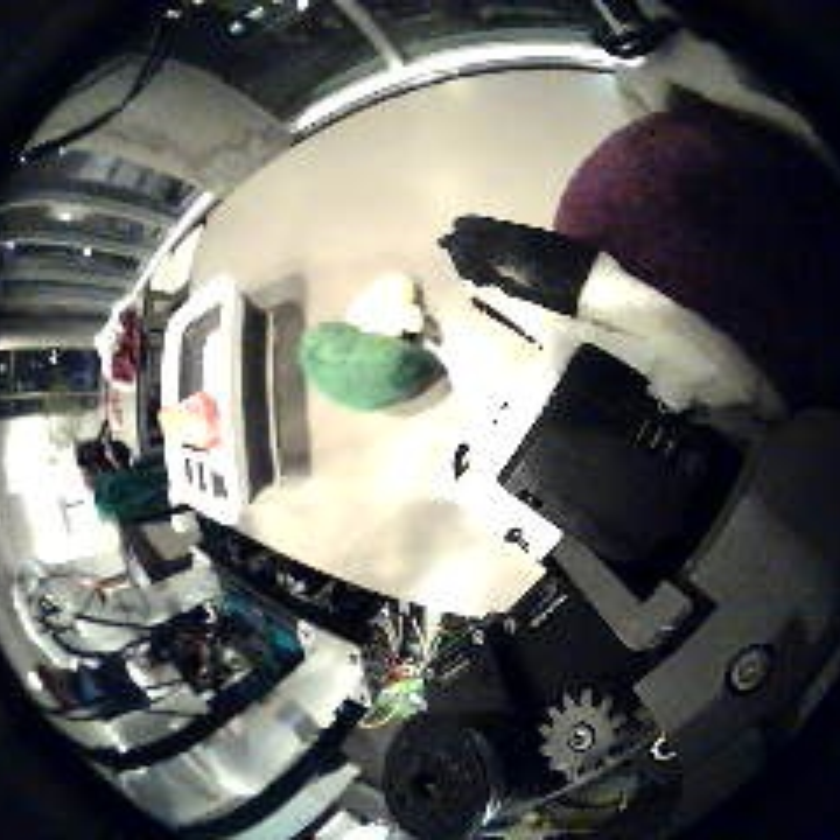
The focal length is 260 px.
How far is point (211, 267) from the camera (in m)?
0.539
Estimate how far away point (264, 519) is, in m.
0.471
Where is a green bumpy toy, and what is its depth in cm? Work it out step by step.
Location: (365, 372)
Edges: (356, 406), (375, 338)
Span in pixels = √((375 - 356)² + (406 - 338)²) = 71 px
Real span ≈ 7.1 cm
Depth = focal length · real span / span in pixels = 260 · 7.1 / 71 = 26.0 cm
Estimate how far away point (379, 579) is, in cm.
36.8
